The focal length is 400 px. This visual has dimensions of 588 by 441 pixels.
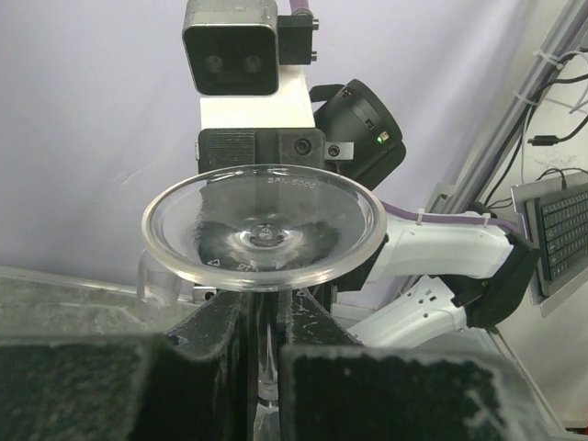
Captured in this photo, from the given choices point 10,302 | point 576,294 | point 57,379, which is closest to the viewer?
point 57,379

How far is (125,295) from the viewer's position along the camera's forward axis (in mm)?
686

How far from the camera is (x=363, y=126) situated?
0.256 m

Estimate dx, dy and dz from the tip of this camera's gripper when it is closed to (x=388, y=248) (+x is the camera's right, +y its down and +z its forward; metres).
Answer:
(0.090, 0.006, 0.199)

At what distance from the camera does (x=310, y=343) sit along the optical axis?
0.078m

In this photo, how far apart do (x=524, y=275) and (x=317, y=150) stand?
0.352 metres

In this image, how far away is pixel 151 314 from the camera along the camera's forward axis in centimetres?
66.6

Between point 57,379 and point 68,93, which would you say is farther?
point 68,93

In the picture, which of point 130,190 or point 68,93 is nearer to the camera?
point 68,93

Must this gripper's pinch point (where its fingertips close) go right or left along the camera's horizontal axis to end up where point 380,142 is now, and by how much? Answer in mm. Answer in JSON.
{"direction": "right", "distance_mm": 66}

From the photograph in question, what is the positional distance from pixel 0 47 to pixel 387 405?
0.668m

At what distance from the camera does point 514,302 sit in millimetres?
451

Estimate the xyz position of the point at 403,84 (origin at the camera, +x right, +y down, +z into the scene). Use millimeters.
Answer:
(171, -213, 619)

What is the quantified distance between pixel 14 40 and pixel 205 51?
0.494 meters

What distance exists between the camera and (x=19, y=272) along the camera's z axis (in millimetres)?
659

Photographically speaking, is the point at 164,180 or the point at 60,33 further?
the point at 164,180

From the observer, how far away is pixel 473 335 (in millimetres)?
838

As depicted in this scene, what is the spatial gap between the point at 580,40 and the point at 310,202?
0.602 m

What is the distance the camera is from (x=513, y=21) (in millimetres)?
596

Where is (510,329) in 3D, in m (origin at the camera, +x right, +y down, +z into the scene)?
(0.664, 0.334, 1.213)

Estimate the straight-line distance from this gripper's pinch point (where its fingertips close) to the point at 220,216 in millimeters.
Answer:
40

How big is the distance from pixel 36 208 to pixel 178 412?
72.8 centimetres

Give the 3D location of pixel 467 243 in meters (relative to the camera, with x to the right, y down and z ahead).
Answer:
(0.170, 0.022, 0.390)

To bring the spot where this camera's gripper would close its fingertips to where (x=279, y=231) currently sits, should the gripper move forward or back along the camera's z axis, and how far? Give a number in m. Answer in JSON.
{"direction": "back", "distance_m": 0.033}

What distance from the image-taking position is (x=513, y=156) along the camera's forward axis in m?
0.617

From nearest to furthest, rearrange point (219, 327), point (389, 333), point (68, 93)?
point (219, 327)
point (389, 333)
point (68, 93)

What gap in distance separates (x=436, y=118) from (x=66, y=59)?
56.0cm
